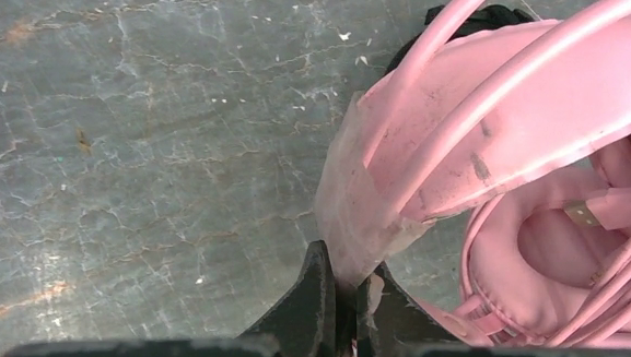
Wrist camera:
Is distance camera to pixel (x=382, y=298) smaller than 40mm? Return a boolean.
False
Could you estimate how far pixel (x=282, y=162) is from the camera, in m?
0.37m.
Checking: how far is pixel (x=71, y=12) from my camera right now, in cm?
34cm.
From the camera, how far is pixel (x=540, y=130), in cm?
11cm.
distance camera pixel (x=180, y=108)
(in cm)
35cm.
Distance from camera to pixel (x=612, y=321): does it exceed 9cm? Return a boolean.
True
